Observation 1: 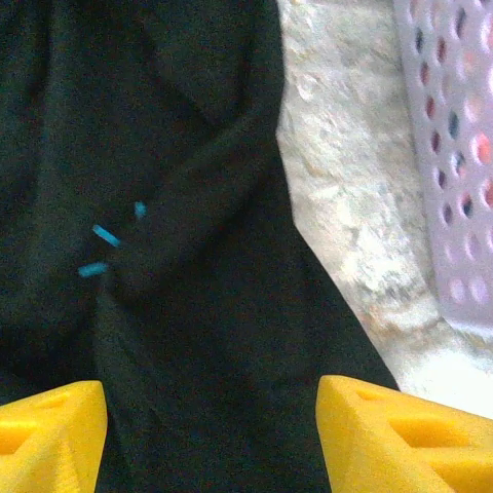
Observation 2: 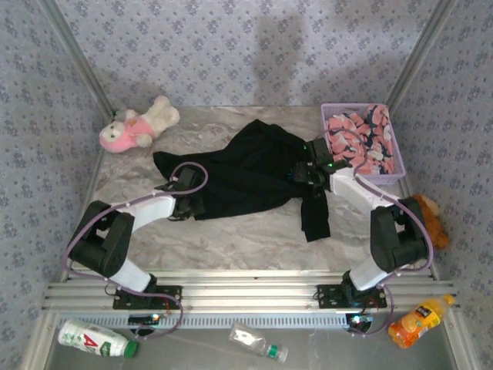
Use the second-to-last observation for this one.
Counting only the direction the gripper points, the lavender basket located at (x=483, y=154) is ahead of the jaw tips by 6 centimeters.
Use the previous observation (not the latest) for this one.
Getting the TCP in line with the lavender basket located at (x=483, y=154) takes 9 centimeters right and 4 centimeters up.
